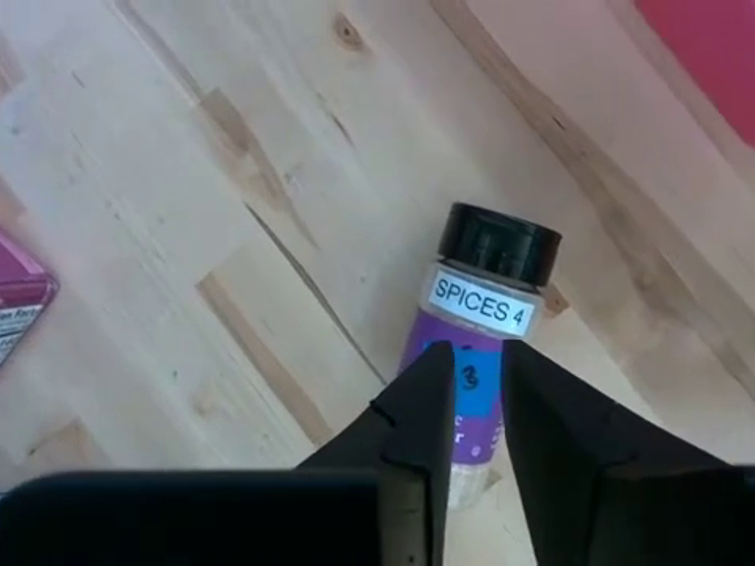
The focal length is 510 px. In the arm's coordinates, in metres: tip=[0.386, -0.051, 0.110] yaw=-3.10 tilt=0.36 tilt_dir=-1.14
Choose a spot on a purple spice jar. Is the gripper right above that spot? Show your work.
Purple spice jar: at (478, 340)
Where the gripper would land: (499, 330)
Offset right in the image ≈ -0.007 m
Offset up in the image ≈ -0.004 m
Image right, in the arm's axes = (cos(yaw), sin(yaw)) = (cos(-3.10), sin(-3.10)) = (-0.999, -0.042)
Image up, in the arm's axes = (-sin(yaw), cos(yaw)) = (0.042, -0.999)
Move = offset right · image right + offset up · image up = -0.007 · (-0.999, -0.042) + (-0.004) · (0.042, -0.999) = (0.007, 0.004) m
New position = tip + move = (0.386, -0.051) + (0.007, 0.004) = (0.393, -0.047) m
Length of the move = √(0.007² + 0.004²) = 0.008 m
Lined up (within 0.02 m)? 0.008 < 0.02, so yes
